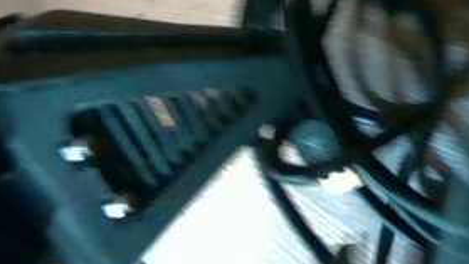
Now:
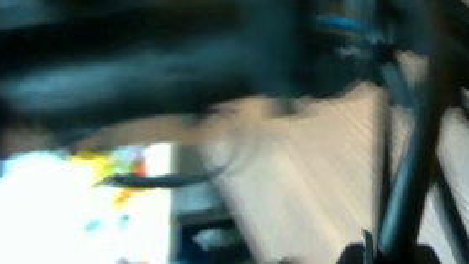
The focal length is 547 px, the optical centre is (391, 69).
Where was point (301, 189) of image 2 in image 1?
[190, 234]
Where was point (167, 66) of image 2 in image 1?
moved
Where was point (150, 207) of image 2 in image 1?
out of view
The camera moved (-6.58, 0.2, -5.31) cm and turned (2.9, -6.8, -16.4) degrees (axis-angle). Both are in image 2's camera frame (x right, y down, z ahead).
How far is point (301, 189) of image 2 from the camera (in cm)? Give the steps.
Same point in image 1: (190, 234)
Lens distortion: small
Without the rotation = (190, 234) rotated by (-2.9, 6.8, 16.4) degrees = (217, 204)
Shift in x = 217 - 301 = -84 px
Pixels from centre = 217 - 391 = -174 px
Depth = (focal length · move right - pixels from centre · move ahead) / shift = (547 · (-6.58) - (-174) · (-5.31)) / (-84) = (-3599.26 - 923.94) / (-84) = -4523.2 / (-84) = 53.8 cm
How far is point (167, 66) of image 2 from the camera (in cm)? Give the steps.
Same point in image 1: it moved, so can't triangulate
Depth by eye ≈ 22.8 cm
